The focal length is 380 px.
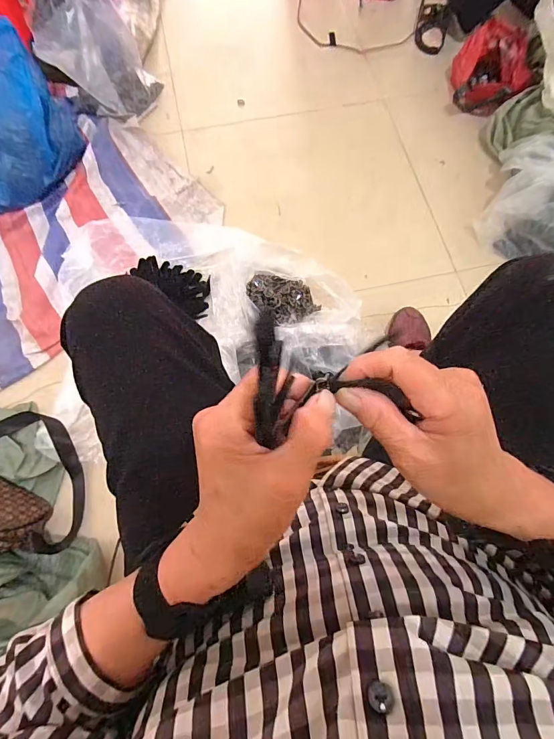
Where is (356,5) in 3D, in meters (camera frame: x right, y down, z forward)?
(0.268, -1.230, 1.284)

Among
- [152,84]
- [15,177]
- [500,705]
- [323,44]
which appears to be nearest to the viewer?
[500,705]

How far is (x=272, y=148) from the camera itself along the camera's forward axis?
43.19 inches

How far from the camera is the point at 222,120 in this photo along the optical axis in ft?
3.666

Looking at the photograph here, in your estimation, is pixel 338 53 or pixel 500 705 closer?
pixel 500 705

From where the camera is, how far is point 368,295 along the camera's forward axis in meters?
0.933

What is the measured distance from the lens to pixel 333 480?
1.253ft

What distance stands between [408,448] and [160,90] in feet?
4.424

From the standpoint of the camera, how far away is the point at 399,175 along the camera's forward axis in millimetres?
1097

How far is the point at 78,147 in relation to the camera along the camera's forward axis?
1.013 meters

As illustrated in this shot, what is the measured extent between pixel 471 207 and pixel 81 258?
1.017 meters

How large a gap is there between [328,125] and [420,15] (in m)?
0.552

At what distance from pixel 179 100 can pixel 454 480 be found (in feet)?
4.393

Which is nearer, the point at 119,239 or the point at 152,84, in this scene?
the point at 119,239

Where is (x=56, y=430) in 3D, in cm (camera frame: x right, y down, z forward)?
(-45.0, 12.5, 77.5)

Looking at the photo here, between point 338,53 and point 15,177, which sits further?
point 338,53

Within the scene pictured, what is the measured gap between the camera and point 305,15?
1.291 m

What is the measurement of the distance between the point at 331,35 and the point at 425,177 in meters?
0.623

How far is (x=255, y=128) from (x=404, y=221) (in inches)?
20.26

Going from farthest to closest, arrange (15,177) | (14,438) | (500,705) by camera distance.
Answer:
(15,177)
(14,438)
(500,705)

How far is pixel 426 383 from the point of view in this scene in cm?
20.0

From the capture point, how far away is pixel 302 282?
2.989 ft

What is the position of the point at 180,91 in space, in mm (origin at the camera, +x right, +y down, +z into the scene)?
(-296, -850, 1162)
